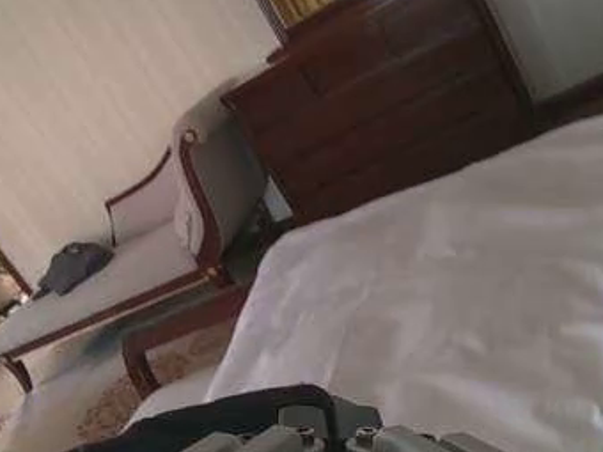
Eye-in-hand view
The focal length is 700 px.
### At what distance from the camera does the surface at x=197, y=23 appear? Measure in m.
3.39

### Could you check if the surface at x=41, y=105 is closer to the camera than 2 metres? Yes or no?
No.

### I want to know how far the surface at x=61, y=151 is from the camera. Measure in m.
3.90

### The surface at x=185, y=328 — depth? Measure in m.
1.72

